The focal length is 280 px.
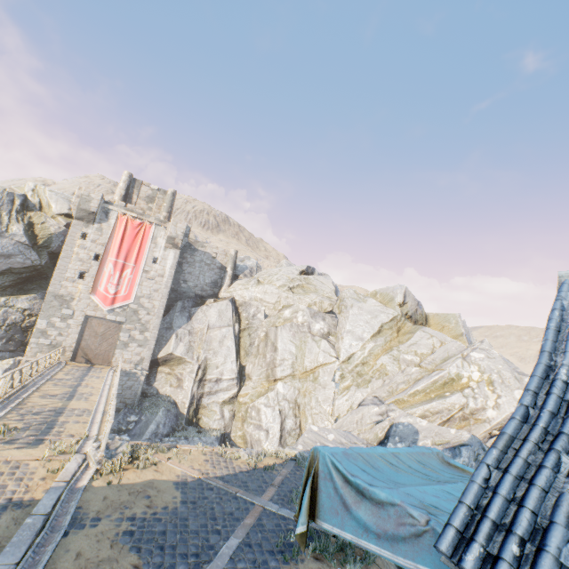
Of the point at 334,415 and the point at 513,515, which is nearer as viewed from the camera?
the point at 513,515

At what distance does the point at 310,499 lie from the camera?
16.0ft

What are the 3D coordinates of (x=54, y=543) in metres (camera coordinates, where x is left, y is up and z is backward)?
(4.63, -5.22, -5.73)

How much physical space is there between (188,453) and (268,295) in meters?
21.6

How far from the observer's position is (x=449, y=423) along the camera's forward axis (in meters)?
15.9

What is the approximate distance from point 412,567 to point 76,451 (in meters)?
10.5

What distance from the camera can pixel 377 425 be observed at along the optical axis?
54.8ft

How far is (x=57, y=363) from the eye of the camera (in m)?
22.2

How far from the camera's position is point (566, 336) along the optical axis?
10.6ft

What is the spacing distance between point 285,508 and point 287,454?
13.5ft

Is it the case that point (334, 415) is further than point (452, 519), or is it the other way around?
point (334, 415)

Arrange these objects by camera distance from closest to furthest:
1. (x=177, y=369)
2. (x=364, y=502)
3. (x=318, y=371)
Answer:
(x=364, y=502) < (x=318, y=371) < (x=177, y=369)

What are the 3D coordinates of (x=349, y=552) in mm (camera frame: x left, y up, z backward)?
(-1600, -6562, -6965)

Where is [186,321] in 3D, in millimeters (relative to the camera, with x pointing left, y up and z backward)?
(10246, -3848, -29672)

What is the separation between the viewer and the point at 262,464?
37.3 ft

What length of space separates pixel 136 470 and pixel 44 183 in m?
95.9

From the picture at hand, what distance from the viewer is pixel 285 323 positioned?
2889cm

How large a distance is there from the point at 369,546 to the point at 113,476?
832 centimetres

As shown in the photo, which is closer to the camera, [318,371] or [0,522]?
[0,522]

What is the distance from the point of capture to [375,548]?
3674 mm

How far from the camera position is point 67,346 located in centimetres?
2364

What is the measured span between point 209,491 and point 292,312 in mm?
20988

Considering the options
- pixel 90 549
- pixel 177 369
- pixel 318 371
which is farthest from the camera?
pixel 177 369
